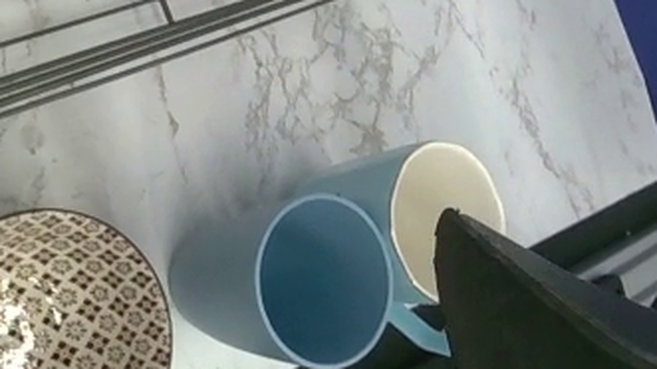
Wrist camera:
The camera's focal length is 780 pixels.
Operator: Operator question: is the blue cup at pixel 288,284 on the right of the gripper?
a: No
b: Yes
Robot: b: Yes
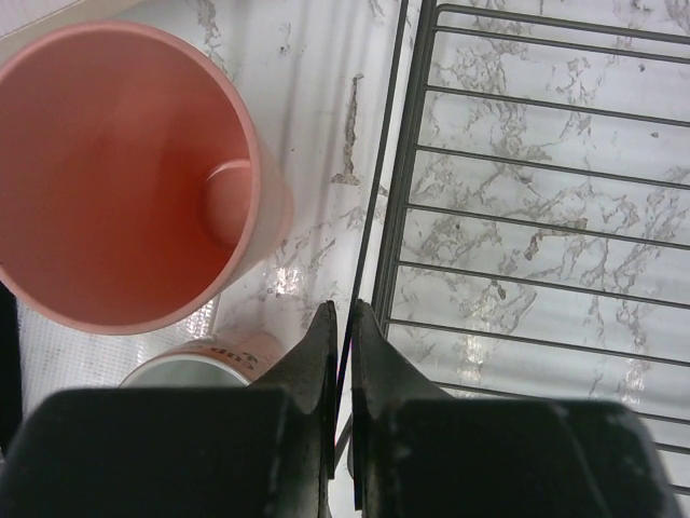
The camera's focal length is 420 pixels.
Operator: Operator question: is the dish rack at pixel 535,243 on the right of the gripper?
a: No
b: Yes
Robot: b: Yes
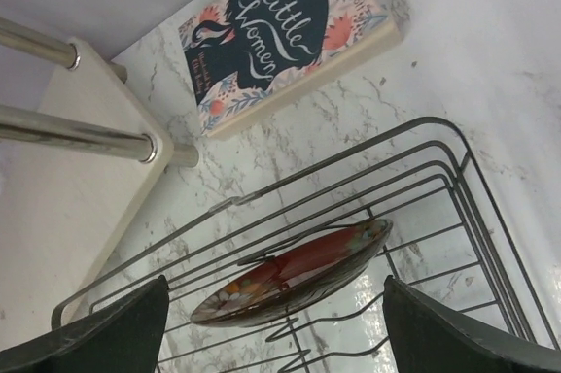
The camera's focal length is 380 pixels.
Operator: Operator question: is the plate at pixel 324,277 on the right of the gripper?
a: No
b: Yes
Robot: b: Yes
